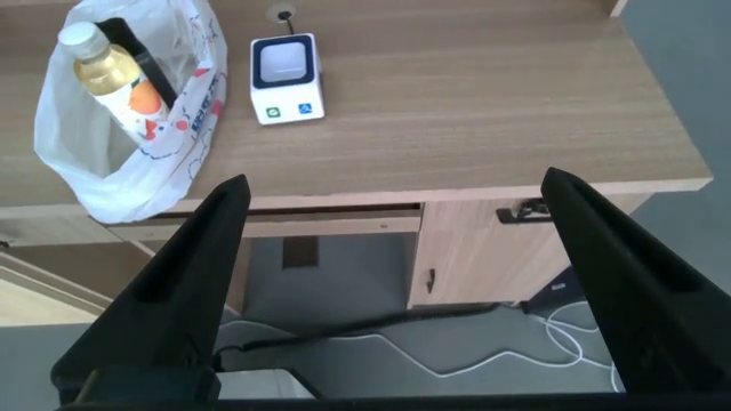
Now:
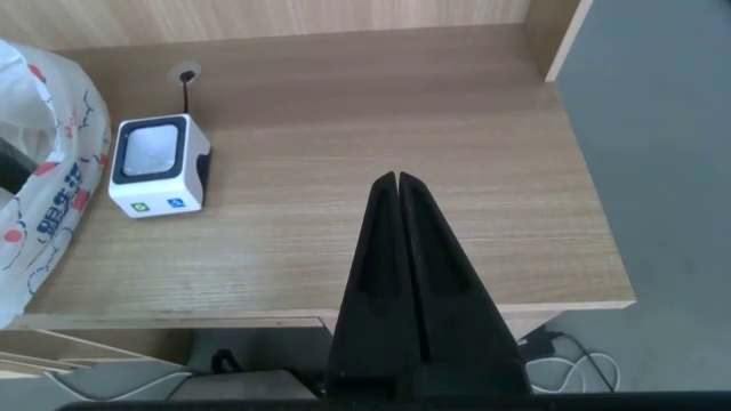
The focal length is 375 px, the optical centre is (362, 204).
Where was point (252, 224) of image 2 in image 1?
[371, 128]
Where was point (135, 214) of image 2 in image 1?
[266, 120]
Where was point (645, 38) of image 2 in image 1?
[660, 17]
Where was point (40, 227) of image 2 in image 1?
[193, 125]
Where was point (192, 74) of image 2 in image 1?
[289, 14]
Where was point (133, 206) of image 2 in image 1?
[267, 111]
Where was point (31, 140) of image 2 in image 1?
hidden
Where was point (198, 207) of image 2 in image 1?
[321, 114]
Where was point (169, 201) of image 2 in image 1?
[300, 106]
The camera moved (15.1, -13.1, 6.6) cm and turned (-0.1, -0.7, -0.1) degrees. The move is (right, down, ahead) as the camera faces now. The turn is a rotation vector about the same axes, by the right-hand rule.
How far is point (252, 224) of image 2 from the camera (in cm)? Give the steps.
Same point in image 1: (371, 128)
Lens distortion: small
Corrected for the turn = (371, 128) rotated by (0.1, 0.7, 0.1) degrees = (376, 127)
Parallax in x = 376 - 252 = 124 px
Pixels from centre = 376 - 362 = 14 px
Depth = (focal length * move right - pixels from centre * move ahead) / parallax = (375 * 15.1 - 14 * 6.6) / 124 = (5662.5 - 92.4) / 124 = 5570.1 / 124 = 44.9 cm
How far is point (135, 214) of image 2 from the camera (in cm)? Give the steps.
Same point in image 1: (266, 120)
Lens distortion: small
Corrected for the turn = (266, 120) rotated by (0.1, 0.7, 0.1) degrees = (271, 119)
Parallax in x = 271 - 135 = 136 px
Pixels from centre = 271 - 362 = -91 px
Depth = (focal length * move right - pixels from centre * move ahead) / parallax = (375 * 15.1 - (-91) * 6.6) / 136 = (5662.5 - (-600.6)) / 136 = 6263.1 / 136 = 46.1 cm
